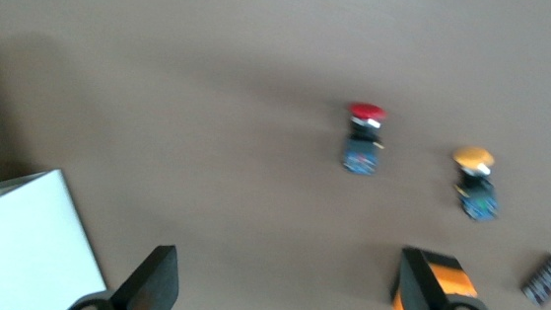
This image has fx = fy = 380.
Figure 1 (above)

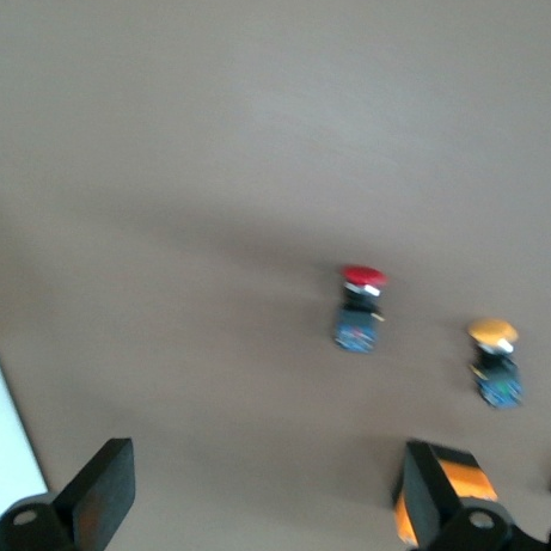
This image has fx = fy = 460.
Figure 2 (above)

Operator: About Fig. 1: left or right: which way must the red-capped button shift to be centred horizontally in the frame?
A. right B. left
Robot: B. left
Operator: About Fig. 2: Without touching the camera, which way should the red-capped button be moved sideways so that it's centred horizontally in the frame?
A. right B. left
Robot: B. left
